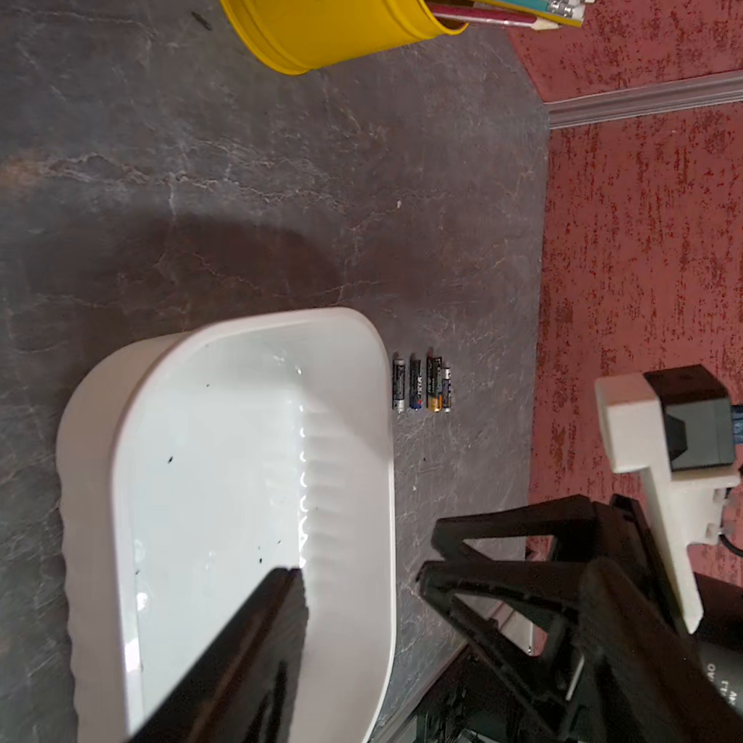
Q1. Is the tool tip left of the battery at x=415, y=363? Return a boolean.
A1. False

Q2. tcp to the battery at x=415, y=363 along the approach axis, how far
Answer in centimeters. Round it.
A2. 32 cm.

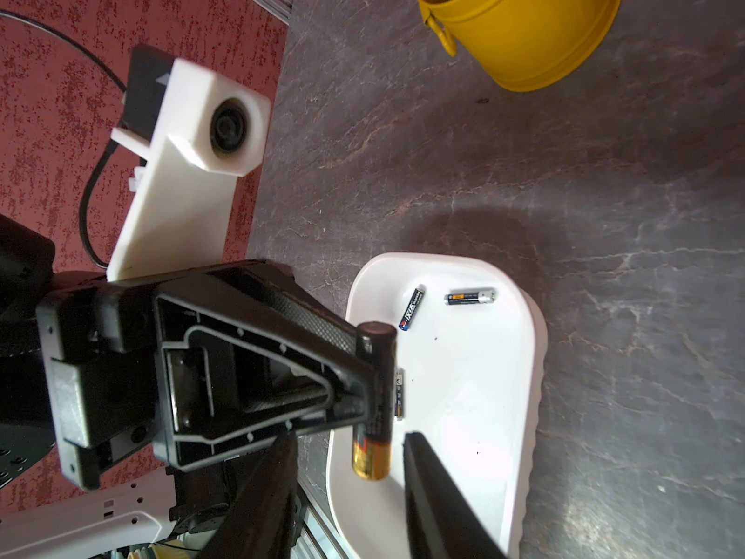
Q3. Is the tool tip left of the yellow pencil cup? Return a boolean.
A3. True

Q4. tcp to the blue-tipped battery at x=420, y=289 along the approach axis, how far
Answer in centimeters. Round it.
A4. 21 cm.

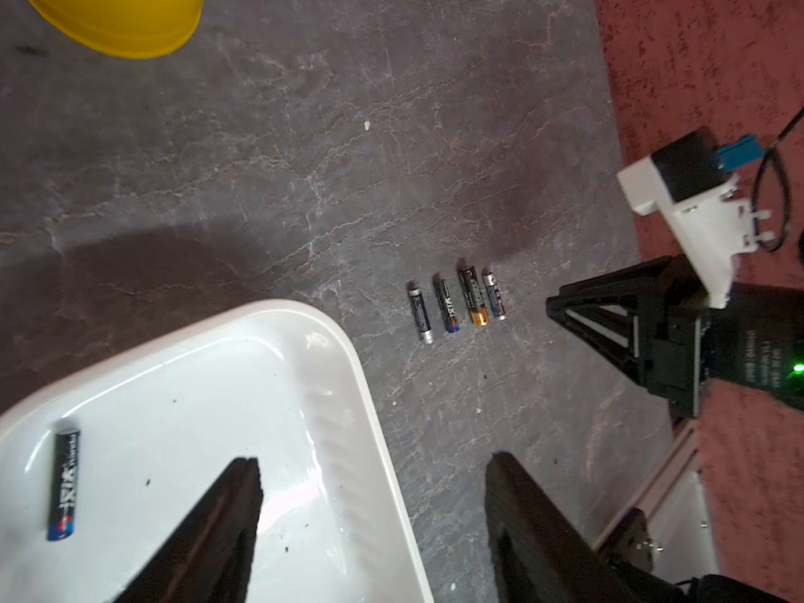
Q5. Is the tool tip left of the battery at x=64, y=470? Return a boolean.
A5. False

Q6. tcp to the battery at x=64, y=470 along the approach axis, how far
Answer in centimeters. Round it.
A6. 5 cm.

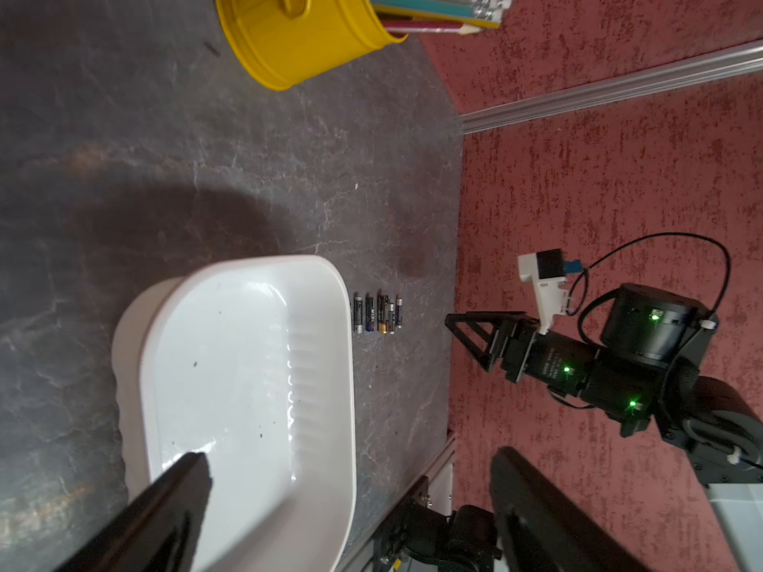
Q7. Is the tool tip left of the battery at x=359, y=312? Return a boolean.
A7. True

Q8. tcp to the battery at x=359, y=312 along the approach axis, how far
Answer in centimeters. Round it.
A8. 28 cm.

